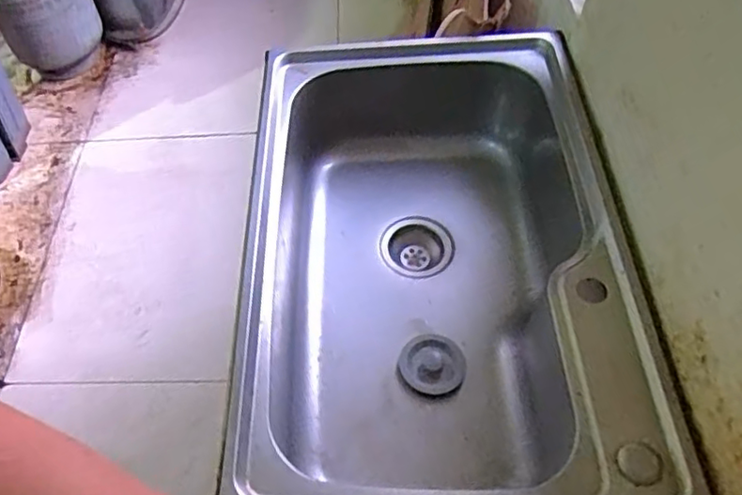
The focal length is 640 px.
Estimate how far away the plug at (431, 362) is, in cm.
85.2
